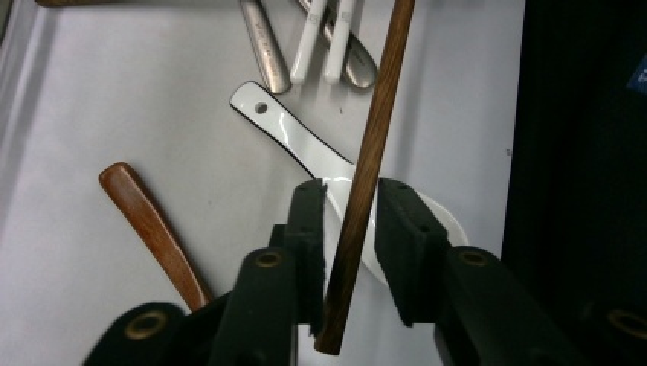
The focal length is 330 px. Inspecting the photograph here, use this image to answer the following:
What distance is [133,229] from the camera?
15.9 centimetres

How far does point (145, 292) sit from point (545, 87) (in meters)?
0.240

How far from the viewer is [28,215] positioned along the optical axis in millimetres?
159

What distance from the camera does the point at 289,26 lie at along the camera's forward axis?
0.173m

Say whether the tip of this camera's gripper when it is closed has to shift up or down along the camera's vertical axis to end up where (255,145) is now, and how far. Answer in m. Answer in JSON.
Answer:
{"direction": "up", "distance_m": 0.026}

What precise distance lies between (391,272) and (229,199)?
97 millimetres

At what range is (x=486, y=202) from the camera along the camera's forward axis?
6.33 inches

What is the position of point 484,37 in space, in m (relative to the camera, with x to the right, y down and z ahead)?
(0.085, -0.077, 0.173)

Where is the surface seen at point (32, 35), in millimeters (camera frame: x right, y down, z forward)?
(-151, -77, 171)

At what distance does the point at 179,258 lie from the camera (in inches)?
5.92

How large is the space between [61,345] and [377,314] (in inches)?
5.75

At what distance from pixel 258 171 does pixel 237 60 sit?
6.0 cm

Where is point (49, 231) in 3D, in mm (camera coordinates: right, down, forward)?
(-132, 23, 158)

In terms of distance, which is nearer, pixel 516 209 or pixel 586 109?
pixel 516 209

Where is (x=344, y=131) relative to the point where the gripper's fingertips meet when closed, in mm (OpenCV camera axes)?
(1, -33, 51)

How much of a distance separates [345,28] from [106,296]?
0.170 meters

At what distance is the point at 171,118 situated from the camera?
0.544ft

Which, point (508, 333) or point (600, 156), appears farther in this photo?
point (600, 156)

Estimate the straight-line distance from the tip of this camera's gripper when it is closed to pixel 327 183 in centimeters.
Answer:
3.8

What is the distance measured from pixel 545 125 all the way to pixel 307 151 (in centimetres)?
14.1

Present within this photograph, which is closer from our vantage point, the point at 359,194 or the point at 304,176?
the point at 359,194

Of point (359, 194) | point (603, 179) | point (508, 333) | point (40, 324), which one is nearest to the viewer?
point (508, 333)

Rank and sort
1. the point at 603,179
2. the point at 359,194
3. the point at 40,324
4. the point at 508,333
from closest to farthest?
the point at 508,333, the point at 359,194, the point at 40,324, the point at 603,179

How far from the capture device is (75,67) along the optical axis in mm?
169

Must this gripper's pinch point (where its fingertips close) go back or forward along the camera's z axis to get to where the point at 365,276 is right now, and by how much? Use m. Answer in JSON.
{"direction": "forward", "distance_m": 0.043}

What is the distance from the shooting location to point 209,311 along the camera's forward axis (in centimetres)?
6.6

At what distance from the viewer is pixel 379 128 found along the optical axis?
0.090m
